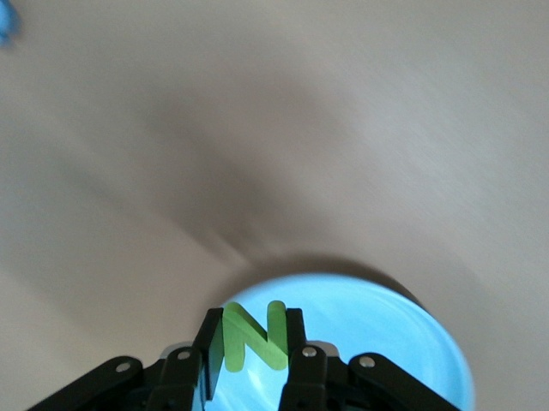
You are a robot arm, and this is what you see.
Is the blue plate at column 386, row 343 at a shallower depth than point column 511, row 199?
no
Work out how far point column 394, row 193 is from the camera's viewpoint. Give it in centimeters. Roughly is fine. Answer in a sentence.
From the viewpoint of this photo, point column 394, row 193 is 22 centimeters away.
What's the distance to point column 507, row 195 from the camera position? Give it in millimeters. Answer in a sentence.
The camera is separated from point column 507, row 195 by 210 millimeters.
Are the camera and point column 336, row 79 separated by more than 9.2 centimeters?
yes
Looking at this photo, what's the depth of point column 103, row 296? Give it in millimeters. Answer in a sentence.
Point column 103, row 296 lies at roughly 267 millimeters from the camera.
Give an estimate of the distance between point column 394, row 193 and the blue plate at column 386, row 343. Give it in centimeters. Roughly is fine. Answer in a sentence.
Measured in 3D, the distance from point column 394, row 193 to the blue plate at column 386, row 343 is 11 centimeters.
